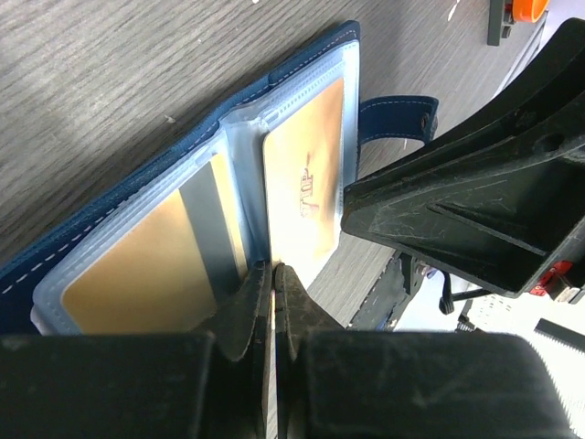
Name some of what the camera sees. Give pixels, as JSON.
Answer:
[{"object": "clear sleeve", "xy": [245, 147]}]

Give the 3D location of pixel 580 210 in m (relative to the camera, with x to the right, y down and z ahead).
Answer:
(0.104, -0.003, 0.145)

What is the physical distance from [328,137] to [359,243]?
11.5 centimetres

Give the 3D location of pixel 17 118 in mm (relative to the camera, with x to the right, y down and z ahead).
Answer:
(-55, -20, 76)

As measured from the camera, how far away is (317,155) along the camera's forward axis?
0.148 metres

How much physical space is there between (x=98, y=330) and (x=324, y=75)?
104mm

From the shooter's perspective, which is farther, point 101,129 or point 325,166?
point 325,166

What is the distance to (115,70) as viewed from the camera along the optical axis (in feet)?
0.294

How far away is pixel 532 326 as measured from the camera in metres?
0.701

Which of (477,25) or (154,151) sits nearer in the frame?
(154,151)

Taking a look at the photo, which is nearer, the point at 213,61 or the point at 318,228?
the point at 213,61

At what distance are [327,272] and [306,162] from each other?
99 millimetres

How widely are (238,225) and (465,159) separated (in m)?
0.093

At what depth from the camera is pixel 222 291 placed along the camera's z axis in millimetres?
133

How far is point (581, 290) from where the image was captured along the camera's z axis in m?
0.160

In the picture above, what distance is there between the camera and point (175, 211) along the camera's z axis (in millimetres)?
107

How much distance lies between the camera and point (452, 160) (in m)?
0.170

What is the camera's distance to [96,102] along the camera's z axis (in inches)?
3.47
